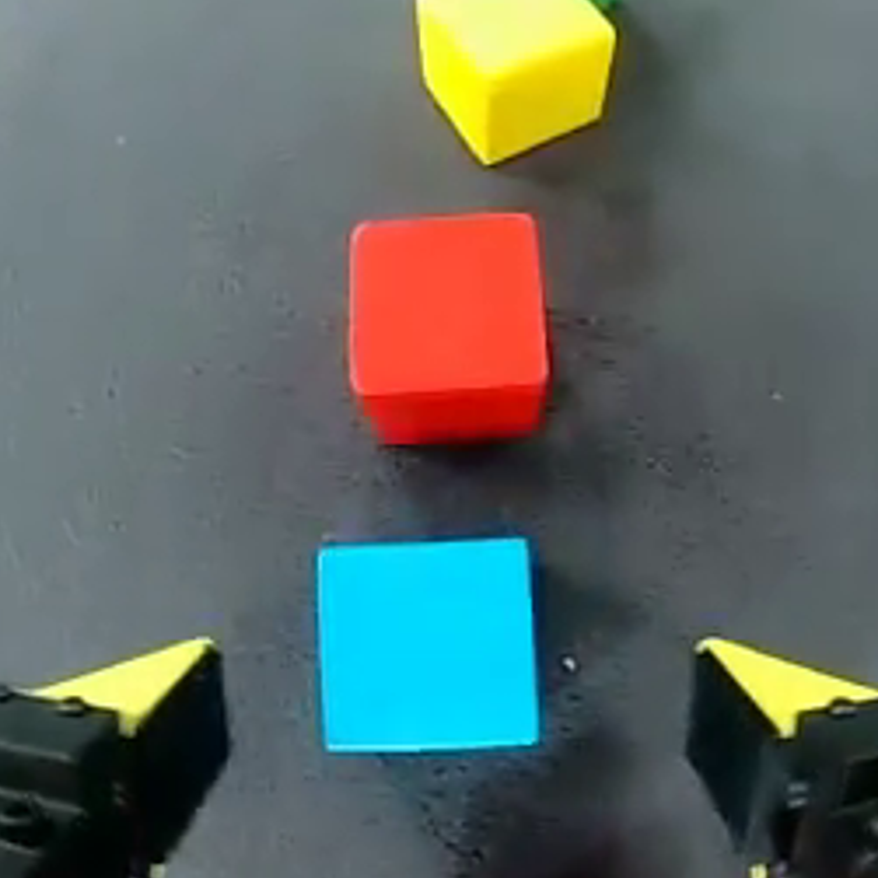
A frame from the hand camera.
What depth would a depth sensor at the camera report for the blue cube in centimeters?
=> about 9.7 cm
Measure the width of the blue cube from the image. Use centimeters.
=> about 3.1 cm
